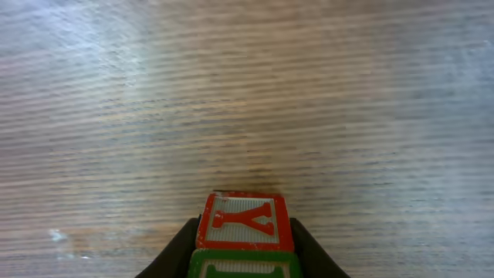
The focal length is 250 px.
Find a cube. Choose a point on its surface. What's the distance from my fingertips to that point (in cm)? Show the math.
Where the fingertips would meet: at (244, 230), depth ≈ 9.5 cm
Cube: at (244, 224), depth ≈ 8.1 cm
Forward = object depth - fingertip depth = 8.1 - 9.5 = -1.4 cm
Right of the fingertips ≈ 0.0 cm
Down from the fingertips ≈ -0.7 cm
Distance = sqrt(forward^2 + right^2 + down^2) = sqrt((-1.4)^2 + 0.0^2 + (-0.7)^2) = 1.6 cm
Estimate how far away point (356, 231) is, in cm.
10.6
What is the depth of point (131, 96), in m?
0.090
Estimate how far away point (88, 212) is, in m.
0.110
